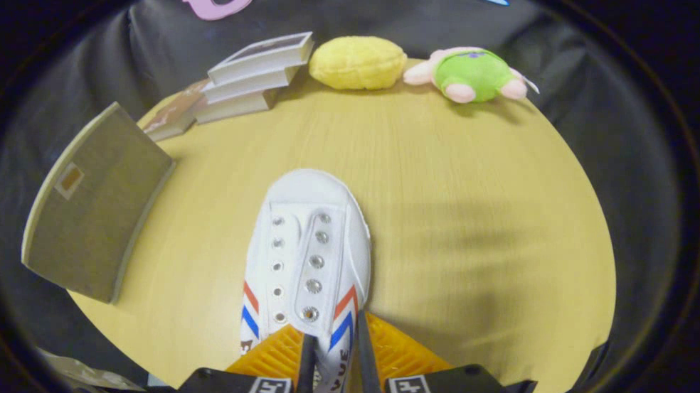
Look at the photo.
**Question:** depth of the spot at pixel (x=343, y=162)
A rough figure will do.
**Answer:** 27 cm

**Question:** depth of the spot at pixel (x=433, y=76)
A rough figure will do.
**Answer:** 33 cm

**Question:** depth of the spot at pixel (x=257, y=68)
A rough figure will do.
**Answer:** 31 cm

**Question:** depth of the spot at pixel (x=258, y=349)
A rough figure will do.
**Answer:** 9 cm

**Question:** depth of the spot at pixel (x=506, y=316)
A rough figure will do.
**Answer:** 15 cm

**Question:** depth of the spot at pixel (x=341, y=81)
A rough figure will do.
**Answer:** 34 cm

